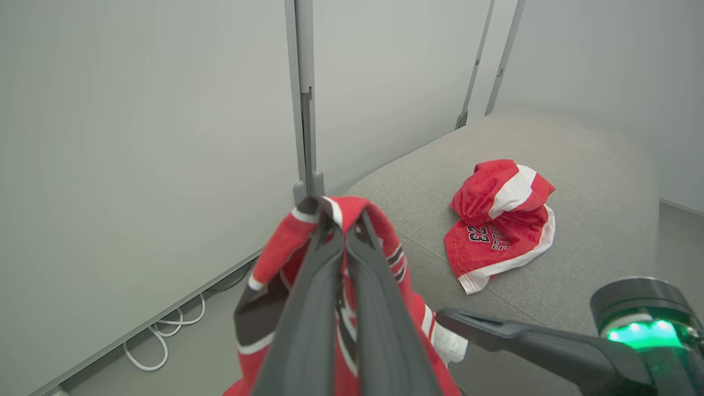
Operator: Quick one: the spot at (487, 67) or the seat near (594, 165), which is farther out from the camera?
Robot: the spot at (487, 67)
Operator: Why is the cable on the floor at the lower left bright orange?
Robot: It isn't orange; it's white.
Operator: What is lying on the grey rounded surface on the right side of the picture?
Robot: It is a crumpled red and white piece of fabric that looks like a garment.
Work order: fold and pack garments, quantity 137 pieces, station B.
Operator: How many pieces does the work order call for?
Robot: The work order calls for 137 pieces.
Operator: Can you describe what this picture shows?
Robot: A gripper holds a striped cloth in front of white panels, with another piece of fabric resting on a grey padded surface and a cable on the floor.
Operator: How far off is the spot at (296, 186) from whoever took this picture? A rough figure will do.
Robot: 79 cm
